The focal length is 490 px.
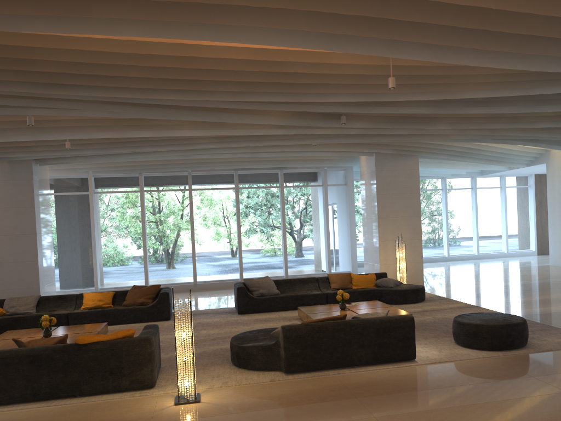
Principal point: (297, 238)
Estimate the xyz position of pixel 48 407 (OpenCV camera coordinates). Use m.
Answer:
(-2.59, 1.76, 5.06)

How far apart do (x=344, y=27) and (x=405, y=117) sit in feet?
15.0

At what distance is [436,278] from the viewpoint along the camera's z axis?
14469mm

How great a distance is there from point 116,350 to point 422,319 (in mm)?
5301

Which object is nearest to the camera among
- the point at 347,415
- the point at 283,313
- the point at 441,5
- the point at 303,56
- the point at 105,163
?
the point at 347,415

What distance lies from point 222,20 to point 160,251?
10880mm

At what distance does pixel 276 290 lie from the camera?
10.5 metres

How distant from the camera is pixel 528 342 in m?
6.65

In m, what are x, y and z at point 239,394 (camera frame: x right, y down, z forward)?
(-0.61, 1.66, 5.16)

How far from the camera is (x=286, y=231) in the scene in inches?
595

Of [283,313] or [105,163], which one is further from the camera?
[105,163]

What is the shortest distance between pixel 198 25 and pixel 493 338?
16.6ft

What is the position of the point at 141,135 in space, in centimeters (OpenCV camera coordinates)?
(-280, -185, 875)

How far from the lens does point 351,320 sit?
5.90m

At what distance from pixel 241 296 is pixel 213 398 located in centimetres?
481

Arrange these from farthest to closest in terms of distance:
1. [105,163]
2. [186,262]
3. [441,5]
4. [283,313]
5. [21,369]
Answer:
[186,262] → [105,163] → [283,313] → [21,369] → [441,5]

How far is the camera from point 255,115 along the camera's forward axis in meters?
7.89

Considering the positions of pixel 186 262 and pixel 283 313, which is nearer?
pixel 283 313

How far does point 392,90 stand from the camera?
22.6ft

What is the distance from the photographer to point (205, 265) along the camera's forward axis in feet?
48.0

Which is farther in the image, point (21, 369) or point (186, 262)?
point (186, 262)

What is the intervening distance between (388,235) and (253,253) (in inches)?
169

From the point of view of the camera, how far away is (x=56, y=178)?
45.2 ft
